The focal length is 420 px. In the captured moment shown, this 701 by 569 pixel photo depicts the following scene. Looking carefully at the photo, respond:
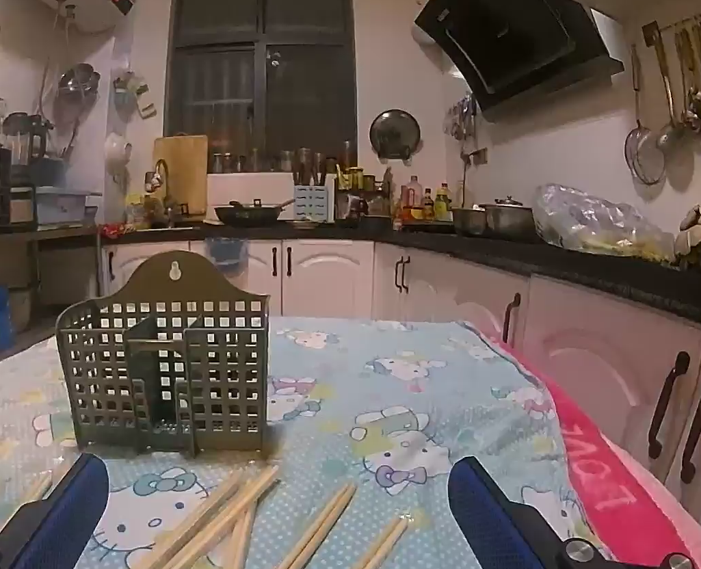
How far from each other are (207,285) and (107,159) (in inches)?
77.38

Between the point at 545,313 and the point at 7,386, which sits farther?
the point at 545,313

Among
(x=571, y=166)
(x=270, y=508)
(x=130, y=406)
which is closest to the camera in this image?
(x=270, y=508)

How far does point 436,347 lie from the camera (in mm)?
654

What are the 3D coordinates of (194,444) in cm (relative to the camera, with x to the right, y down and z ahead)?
(-12.3, 12.7, 30.3)

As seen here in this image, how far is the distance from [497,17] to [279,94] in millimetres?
1483

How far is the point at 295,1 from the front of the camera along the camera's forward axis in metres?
2.294

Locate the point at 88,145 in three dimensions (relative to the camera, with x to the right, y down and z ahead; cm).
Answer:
(-130.7, -78.2, 179.6)

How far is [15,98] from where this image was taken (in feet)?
4.267

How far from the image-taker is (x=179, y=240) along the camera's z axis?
1.719m

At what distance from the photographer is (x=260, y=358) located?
303 millimetres

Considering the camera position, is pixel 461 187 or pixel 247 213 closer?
pixel 247 213

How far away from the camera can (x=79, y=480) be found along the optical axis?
7.5 cm

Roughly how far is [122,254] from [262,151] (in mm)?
1058

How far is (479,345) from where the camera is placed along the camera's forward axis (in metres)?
0.690

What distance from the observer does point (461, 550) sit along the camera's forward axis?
209 millimetres

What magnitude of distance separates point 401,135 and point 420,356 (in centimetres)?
196.9

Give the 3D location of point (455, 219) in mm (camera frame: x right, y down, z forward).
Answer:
(280, -174, 1084)

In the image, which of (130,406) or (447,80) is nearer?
(130,406)

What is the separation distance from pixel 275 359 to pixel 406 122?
206.5cm

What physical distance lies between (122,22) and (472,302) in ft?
7.768

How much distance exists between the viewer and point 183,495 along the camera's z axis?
24.5 cm

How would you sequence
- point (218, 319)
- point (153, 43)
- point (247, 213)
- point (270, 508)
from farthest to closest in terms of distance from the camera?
point (153, 43), point (247, 213), point (218, 319), point (270, 508)
